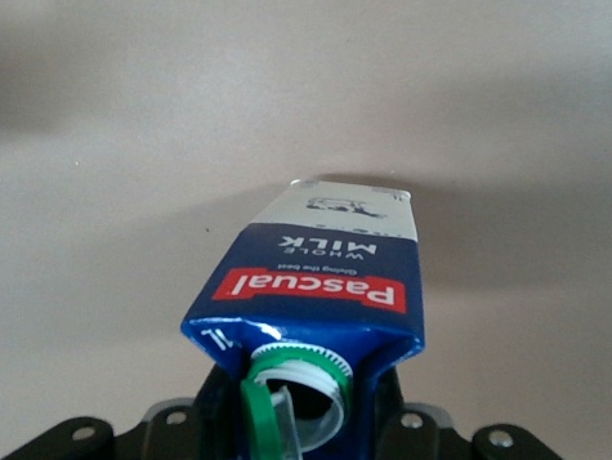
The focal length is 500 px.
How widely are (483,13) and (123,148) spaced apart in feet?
0.862

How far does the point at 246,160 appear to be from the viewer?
35.2 cm

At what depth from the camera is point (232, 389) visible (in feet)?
0.475

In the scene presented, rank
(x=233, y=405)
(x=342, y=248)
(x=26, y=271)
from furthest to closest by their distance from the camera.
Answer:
1. (x=26, y=271)
2. (x=342, y=248)
3. (x=233, y=405)

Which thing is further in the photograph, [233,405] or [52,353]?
[52,353]

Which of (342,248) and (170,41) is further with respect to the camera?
(170,41)

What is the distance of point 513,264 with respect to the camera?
0.347m

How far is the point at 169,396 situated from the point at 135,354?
0.043 meters

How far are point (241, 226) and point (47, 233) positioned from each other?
15.0 centimetres

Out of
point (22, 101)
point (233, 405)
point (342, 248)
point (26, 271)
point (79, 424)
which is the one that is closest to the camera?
point (79, 424)

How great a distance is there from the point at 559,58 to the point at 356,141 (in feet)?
0.467

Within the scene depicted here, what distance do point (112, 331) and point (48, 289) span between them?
0.059 meters

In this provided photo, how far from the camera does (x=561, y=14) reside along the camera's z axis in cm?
30.0

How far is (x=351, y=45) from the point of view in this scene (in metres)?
0.323

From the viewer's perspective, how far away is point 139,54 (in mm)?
343

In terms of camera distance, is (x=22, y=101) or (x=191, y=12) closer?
(x=191, y=12)

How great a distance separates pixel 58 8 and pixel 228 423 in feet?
1.055

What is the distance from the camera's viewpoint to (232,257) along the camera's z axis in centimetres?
16.7

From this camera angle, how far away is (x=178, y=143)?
1.167ft

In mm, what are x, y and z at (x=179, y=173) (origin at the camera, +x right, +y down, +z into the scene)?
(-90, -41, 361)

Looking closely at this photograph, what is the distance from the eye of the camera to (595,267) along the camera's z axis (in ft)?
1.113

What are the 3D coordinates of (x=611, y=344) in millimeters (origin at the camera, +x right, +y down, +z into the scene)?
(223, 84, 353)

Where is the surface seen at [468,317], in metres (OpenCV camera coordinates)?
(0.119, 0.064, 0.362)
